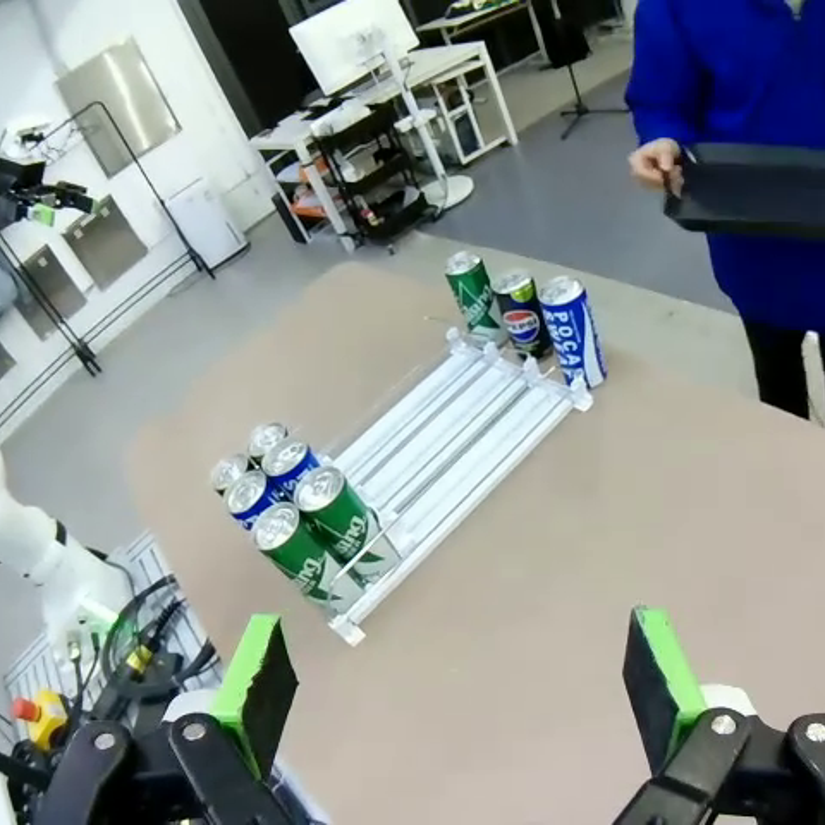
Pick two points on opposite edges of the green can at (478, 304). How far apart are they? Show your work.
True size: about 12.8 cm
Edges: (457, 252), (493, 340)
Apparent size = sqrt((493 - 457)^2 + (340 - 252)^2) = 95 px
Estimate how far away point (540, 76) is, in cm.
459.0
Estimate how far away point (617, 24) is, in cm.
463.7
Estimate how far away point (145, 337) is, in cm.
363.4
